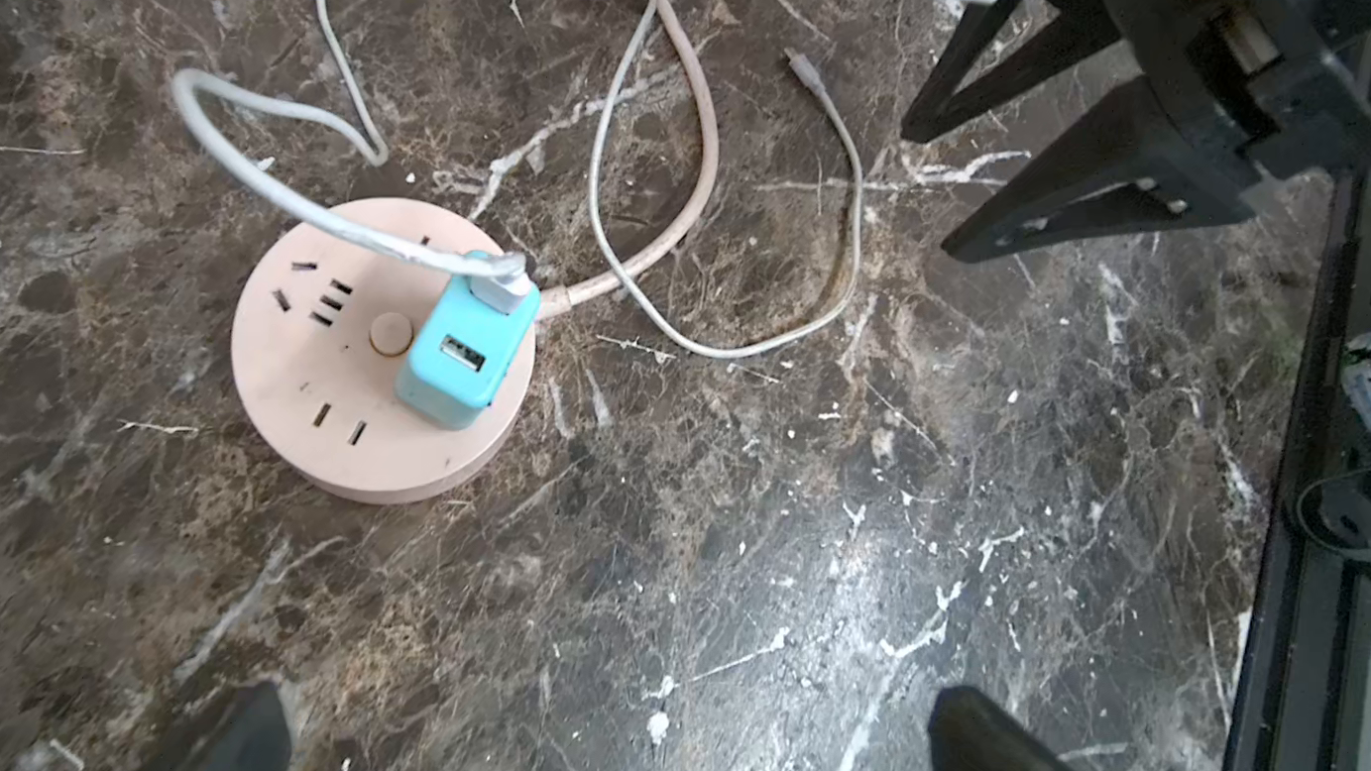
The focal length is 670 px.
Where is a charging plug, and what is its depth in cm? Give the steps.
Position in the image: (468, 344)
Edges: (426, 321), (509, 365)
Size in the image = sqrt((509 - 426)^2 + (365 - 321)^2) = 94 px
Physical size: about 2.5 cm
Depth = focal length * physical size / size in the image = 670 * 2.5 / 94 = 17.8 cm
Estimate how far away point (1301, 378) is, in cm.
36.6
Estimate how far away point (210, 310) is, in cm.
24.8
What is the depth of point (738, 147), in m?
0.328
